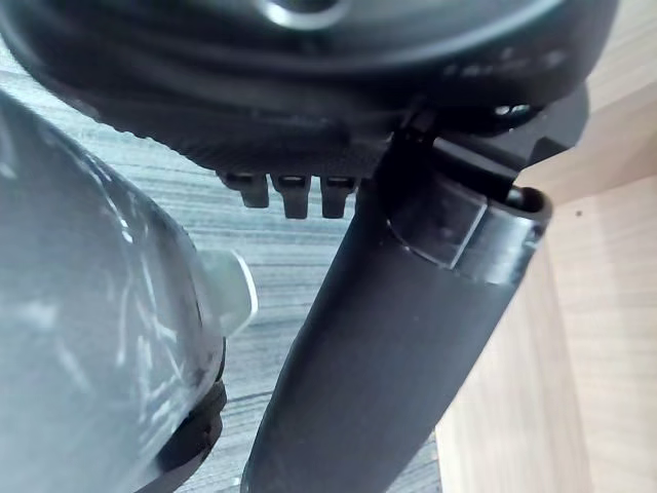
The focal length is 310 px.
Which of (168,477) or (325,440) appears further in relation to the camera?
(168,477)

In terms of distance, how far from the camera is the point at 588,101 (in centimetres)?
6.5

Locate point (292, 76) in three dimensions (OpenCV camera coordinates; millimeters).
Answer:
(-7, -26, 43)

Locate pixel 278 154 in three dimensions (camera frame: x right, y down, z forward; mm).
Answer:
(-14, -25, 70)

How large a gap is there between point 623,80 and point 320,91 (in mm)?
439

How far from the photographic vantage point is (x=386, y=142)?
62 millimetres

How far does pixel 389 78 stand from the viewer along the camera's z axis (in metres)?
0.043

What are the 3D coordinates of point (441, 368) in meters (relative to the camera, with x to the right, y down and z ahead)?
(0.020, 0.021, 0.063)

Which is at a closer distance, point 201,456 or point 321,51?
point 321,51

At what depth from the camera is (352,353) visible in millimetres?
61

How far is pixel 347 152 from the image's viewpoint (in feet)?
0.225

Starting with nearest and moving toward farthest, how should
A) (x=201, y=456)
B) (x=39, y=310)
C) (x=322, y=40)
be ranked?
(x=322, y=40) → (x=39, y=310) → (x=201, y=456)

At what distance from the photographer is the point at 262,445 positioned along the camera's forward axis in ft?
0.263

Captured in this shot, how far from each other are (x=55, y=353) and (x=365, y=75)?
0.076m

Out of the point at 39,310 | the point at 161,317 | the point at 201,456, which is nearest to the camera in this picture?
the point at 39,310

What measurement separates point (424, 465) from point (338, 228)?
1.525 ft

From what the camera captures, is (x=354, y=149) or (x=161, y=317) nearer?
(x=354, y=149)

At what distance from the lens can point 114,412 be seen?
0.074m

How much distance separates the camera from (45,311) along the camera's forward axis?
0.194ft

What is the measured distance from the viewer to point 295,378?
69mm

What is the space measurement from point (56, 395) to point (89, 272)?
0.026 metres

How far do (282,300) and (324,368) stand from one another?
1.486ft

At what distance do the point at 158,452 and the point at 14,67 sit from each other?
1.853ft
